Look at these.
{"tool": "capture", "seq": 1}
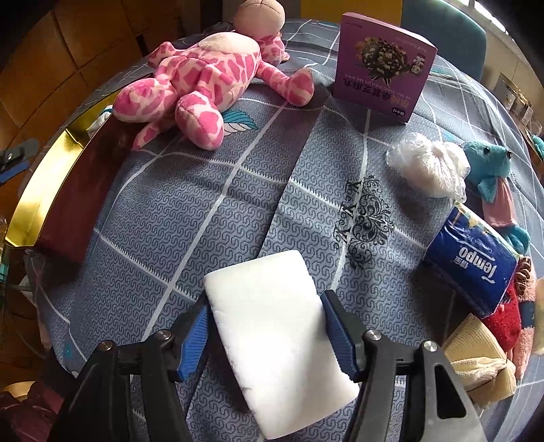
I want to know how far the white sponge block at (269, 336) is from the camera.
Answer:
0.093 m
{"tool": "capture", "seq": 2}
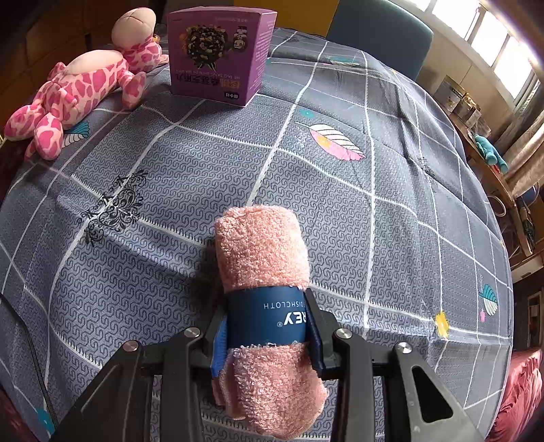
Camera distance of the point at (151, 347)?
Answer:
0.070 m
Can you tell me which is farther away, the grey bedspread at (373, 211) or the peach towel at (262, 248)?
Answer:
the grey bedspread
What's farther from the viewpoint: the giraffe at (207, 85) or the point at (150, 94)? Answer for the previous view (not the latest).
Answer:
the giraffe at (207, 85)
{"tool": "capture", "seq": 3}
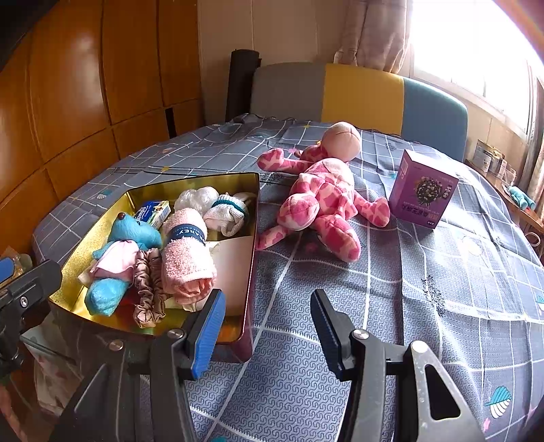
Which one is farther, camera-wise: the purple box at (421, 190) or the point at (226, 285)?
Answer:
the purple box at (421, 190)
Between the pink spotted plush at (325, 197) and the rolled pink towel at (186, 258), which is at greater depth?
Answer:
the pink spotted plush
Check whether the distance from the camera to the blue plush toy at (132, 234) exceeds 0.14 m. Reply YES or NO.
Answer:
YES
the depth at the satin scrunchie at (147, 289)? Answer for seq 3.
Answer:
0.179 m
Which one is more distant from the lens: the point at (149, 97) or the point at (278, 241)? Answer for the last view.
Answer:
the point at (149, 97)
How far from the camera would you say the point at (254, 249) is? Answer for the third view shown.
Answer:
0.198 m
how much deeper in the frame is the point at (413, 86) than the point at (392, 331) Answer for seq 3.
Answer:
0.403 m
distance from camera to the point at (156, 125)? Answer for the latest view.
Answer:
0.948 m
